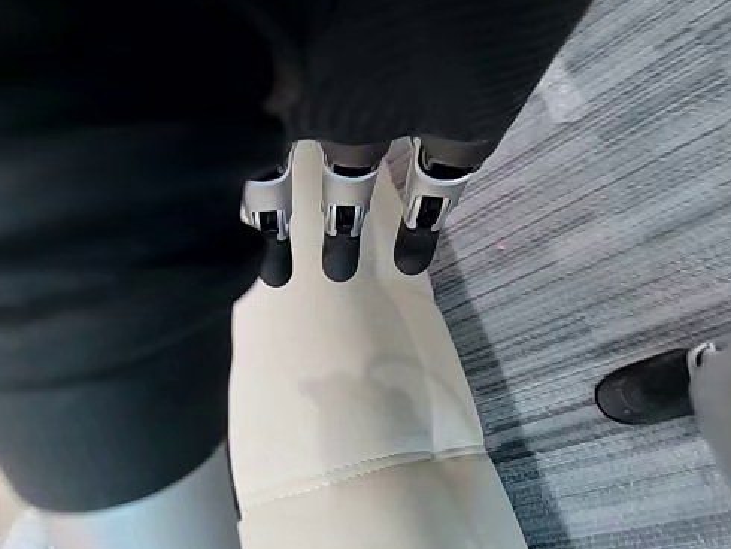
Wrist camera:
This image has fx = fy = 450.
From this vantage point, how far off is the surface at column 291, row 455? In cm, please. Answer in JSON.
Answer: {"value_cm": 29.6}
Note to self: check how much farther the surface at column 539, row 399 is from the camera than the surface at column 288, row 464. In cm, please. Answer in JSON.
Answer: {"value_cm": 29.6}
Is the surface at column 719, row 502 farther from the camera than the surface at column 384, row 126? Answer in JSON.
Answer: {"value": true}
What's the as-the-crow-flies distance from the surface at column 384, row 126 to the surface at column 403, row 448? In cm, please. Answer in JSON.
Answer: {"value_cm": 31.3}
Compute the depth of the surface at column 403, row 448 in camera coordinates. In cm, please. Answer in JSON.
Answer: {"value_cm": 35.0}
